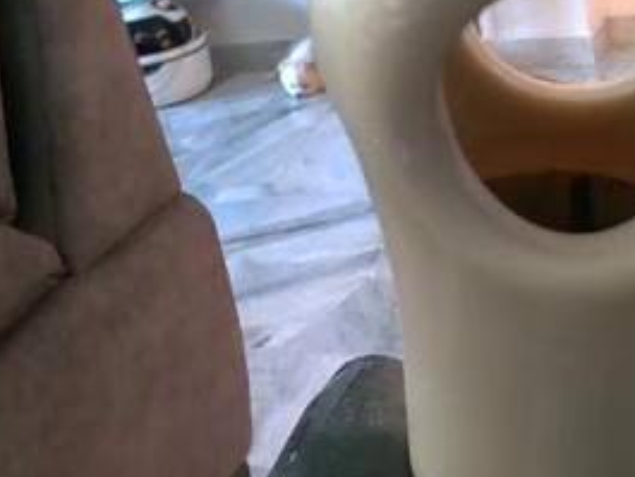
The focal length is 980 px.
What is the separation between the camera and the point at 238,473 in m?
1.285

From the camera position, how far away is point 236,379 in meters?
1.205

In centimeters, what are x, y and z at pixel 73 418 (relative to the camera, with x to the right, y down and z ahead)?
(-23.0, 17.2, 95.2)

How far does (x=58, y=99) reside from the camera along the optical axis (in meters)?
0.982

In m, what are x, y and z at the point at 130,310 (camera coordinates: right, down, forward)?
(-0.187, 0.074, 1.020)

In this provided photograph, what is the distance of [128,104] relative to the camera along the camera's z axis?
105.1 centimetres

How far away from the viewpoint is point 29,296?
3.049 feet

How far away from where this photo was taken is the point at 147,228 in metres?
1.065

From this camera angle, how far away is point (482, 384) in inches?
2.40

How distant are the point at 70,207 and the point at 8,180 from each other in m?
0.060

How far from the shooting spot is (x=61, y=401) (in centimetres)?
93.7

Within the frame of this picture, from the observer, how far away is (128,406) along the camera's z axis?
102.0 cm

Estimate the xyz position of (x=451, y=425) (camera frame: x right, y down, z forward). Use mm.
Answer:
(9, 12, 64)
